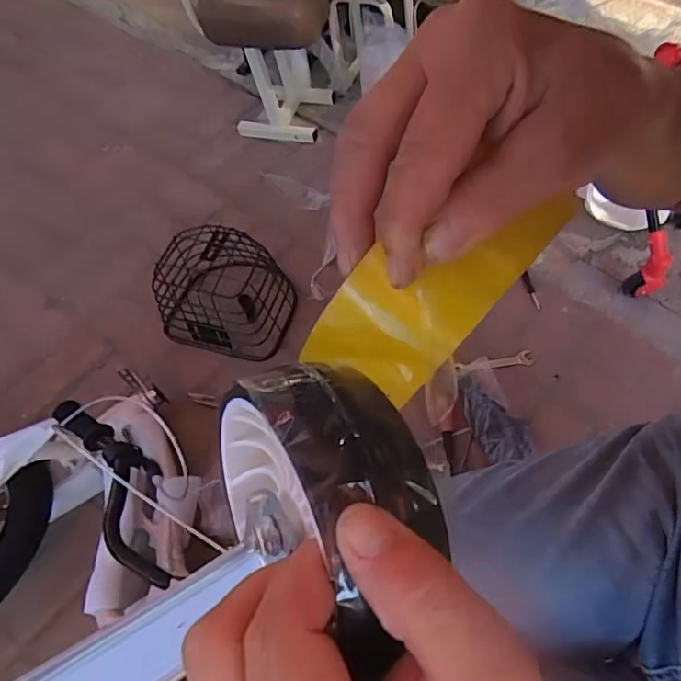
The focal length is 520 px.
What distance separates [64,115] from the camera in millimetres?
1485

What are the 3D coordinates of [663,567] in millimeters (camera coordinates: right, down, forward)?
(232, 163, 333)

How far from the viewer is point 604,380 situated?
87.9 centimetres

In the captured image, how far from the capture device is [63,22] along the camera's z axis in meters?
1.71

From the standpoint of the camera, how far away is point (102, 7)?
5.894 ft

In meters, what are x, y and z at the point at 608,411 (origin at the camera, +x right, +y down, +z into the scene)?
(0.482, 0.130, 0.856)

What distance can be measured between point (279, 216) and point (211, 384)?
418mm

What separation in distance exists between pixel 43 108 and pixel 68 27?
1.220 feet

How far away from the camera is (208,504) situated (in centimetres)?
80.1

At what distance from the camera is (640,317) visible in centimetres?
89.3

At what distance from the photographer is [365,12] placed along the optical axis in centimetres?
115.0

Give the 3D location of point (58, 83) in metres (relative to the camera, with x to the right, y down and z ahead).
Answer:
(-0.721, -0.670, 1.525)

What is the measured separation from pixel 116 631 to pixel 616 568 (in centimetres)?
31.8

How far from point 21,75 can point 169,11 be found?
534 millimetres

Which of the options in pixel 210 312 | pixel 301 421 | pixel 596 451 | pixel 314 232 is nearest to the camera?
pixel 301 421

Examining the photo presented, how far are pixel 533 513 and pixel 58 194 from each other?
4.304ft

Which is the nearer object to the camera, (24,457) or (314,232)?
(24,457)

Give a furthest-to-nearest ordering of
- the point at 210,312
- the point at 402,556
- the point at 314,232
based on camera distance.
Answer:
the point at 314,232 → the point at 210,312 → the point at 402,556

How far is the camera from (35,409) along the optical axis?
1015 millimetres

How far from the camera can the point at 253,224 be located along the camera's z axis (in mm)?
1176

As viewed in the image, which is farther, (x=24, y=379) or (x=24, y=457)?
(x=24, y=379)

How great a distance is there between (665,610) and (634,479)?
9.1cm
